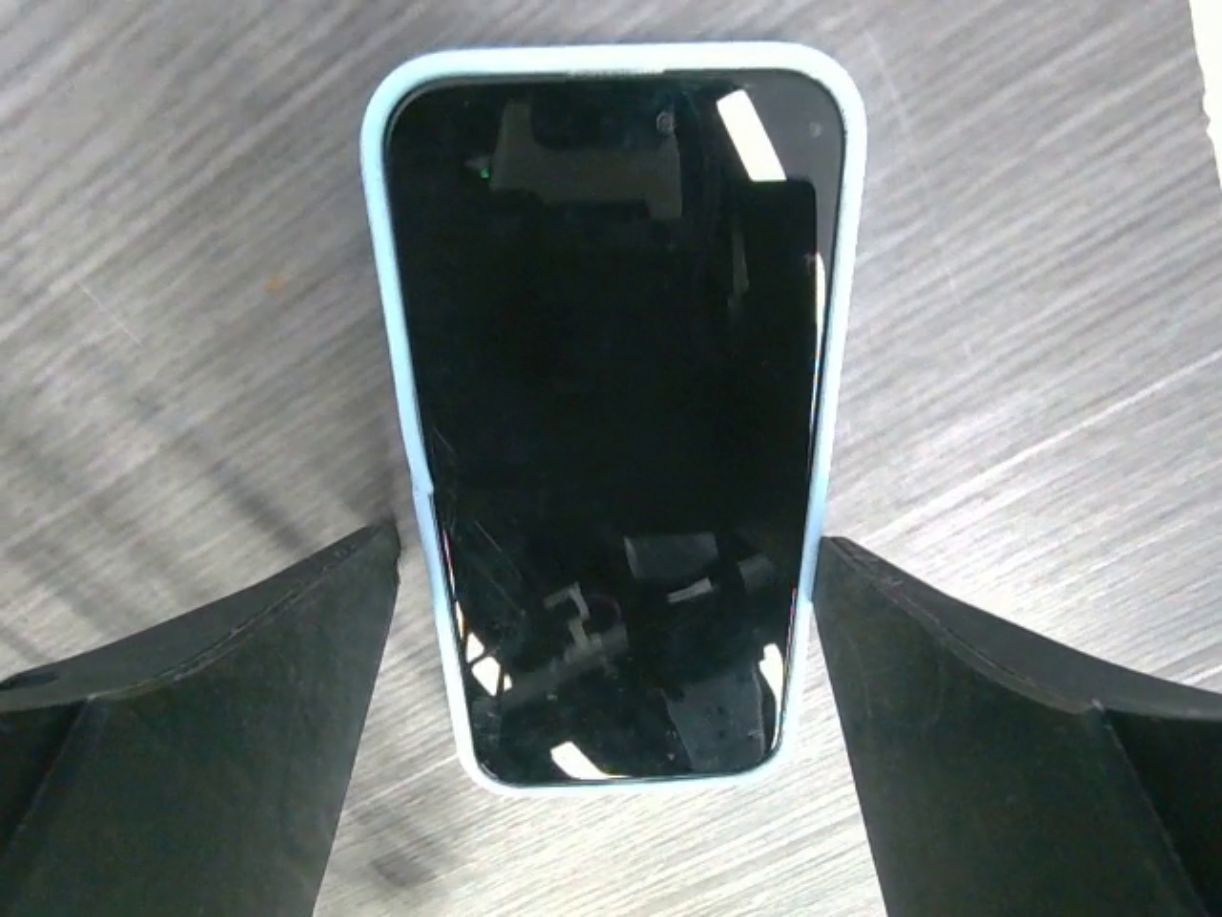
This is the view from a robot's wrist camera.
the phone width across: 3.1 in.
the phone depth from viewpoint: 4.7 in.
